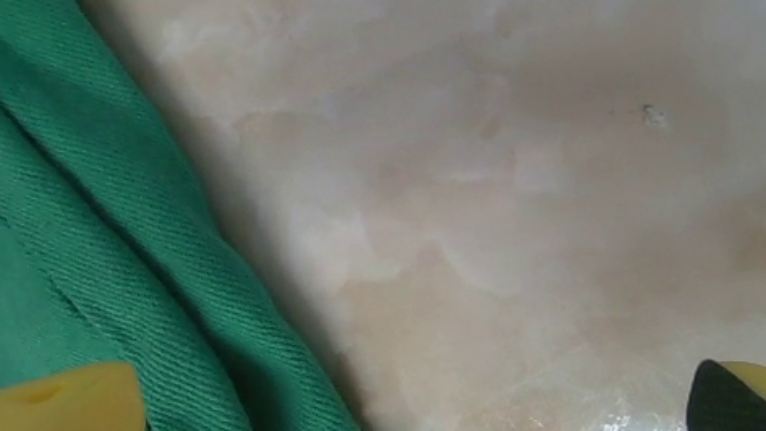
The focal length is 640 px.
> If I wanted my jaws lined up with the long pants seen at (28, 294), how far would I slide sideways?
left 10.6 cm
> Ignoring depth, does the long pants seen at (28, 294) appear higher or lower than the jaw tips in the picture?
higher
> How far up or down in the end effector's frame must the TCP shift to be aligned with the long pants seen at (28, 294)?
down 3.6 cm
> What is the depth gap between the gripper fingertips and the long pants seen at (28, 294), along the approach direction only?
6.9 cm
